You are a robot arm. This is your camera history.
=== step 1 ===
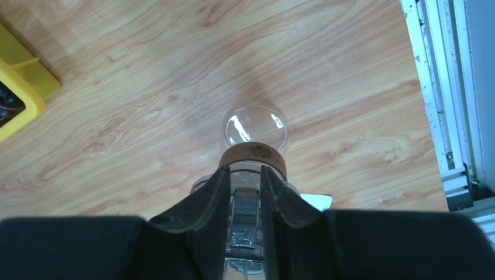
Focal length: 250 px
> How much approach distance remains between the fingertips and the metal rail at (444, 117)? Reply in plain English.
About 5.7 in along the axis.
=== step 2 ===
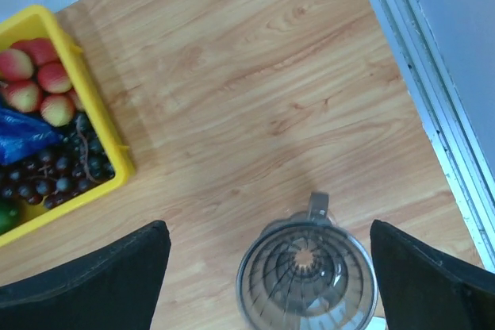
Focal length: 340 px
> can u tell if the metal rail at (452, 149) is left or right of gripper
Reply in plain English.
That's right.
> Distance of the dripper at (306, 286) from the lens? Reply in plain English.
It's about 11.8 in away.
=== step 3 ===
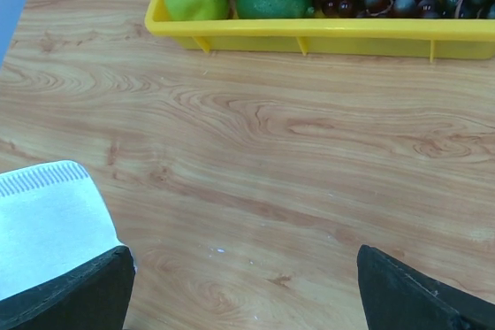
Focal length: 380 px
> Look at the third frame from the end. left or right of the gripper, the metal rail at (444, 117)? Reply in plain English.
I'd say right.
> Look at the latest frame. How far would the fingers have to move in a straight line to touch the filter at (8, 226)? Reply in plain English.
Something like 3.3 in.
